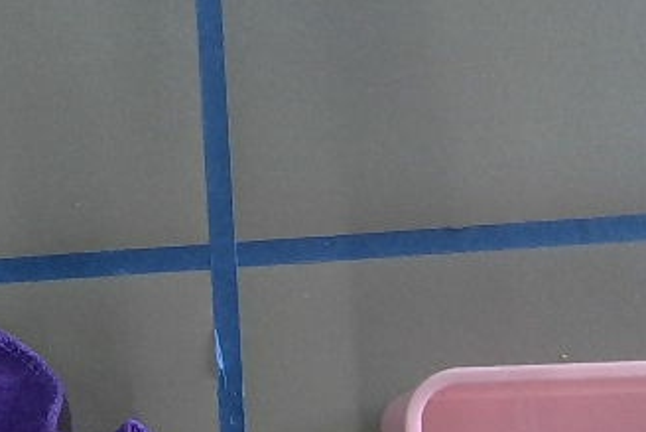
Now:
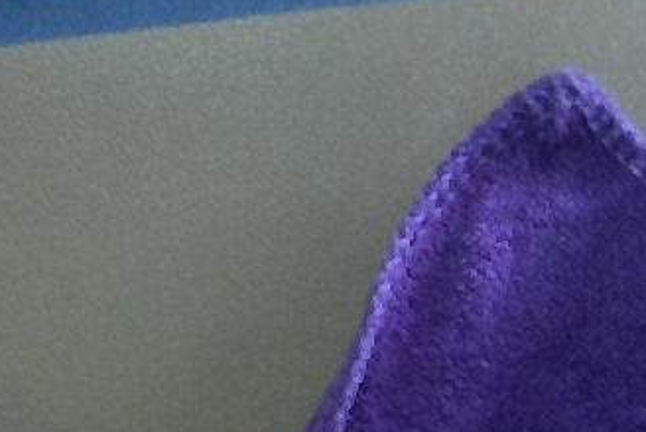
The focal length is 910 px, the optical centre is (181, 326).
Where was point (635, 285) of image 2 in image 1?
[27, 418]
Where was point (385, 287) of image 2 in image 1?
out of view
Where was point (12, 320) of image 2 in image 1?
out of view
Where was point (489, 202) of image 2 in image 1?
out of view
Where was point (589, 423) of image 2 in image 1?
out of view
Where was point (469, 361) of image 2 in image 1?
out of view
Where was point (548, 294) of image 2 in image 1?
out of view
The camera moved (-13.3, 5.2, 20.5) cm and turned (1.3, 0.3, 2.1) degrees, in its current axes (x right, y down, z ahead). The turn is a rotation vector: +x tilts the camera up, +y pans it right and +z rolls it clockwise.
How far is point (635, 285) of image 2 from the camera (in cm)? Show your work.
Same point in image 1: (27, 418)
Lens distortion: small
Without the rotation = (27, 418) rotated by (-1.3, -0.3, -2.1) degrees = (26, 445)
Disparity in x = 26 - 635 = -609 px
Pixels from centre = 26 - 181 = -155 px
Depth = (focal length * move right - pixels from centre * move ahead) / disparity = (910 * (-13.3) - (-155) * 20.5) / (-609) = (-12103 - (-3177.5)) / (-609) = -8925.5 / (-609) = 14.7 cm
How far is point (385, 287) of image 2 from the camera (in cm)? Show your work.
Same point in image 1: out of view, so can't triangulate
Estimated depth ≈ 14.8 cm
